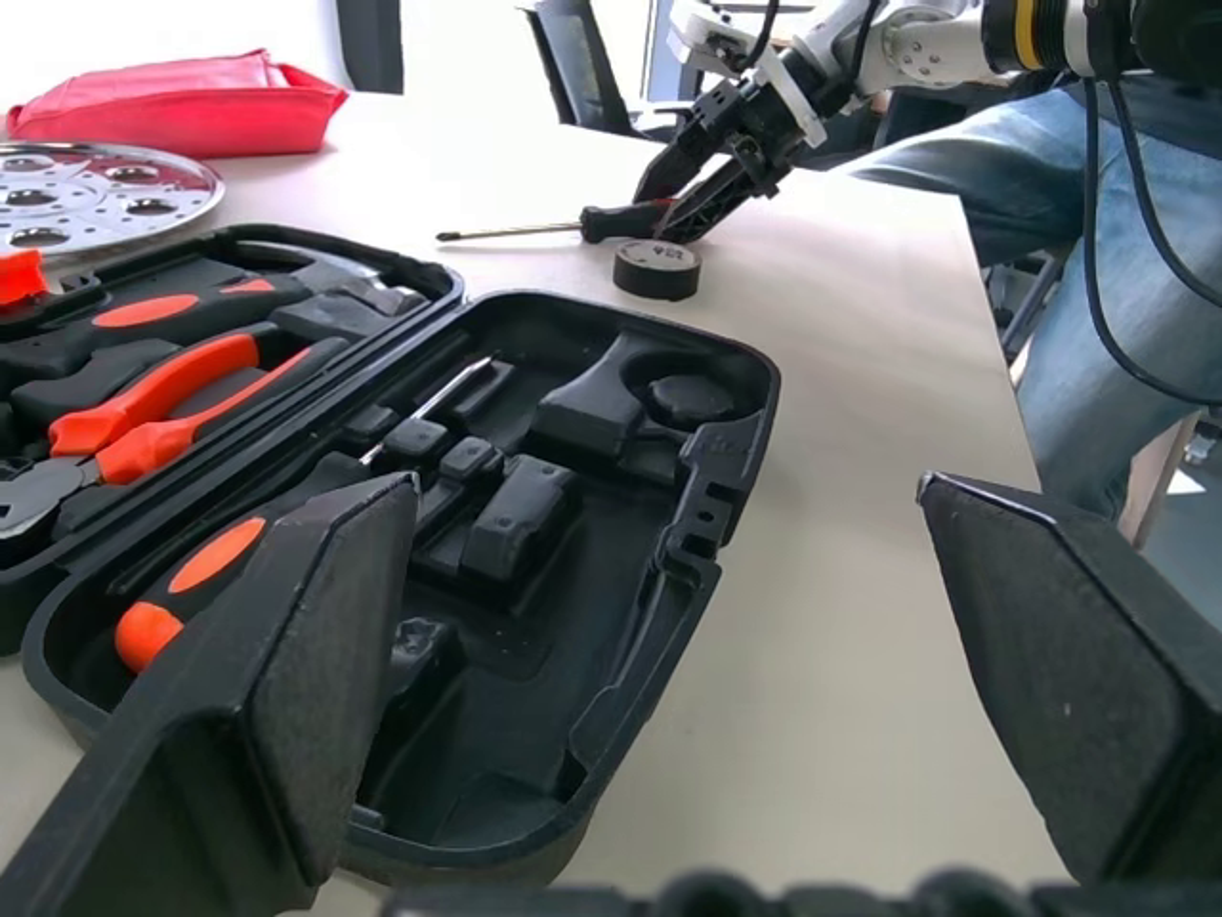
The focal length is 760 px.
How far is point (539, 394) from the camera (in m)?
0.298
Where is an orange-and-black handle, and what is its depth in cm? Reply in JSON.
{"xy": [193, 583], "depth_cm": 17.7}
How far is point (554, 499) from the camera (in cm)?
22.1
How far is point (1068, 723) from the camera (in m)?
0.070
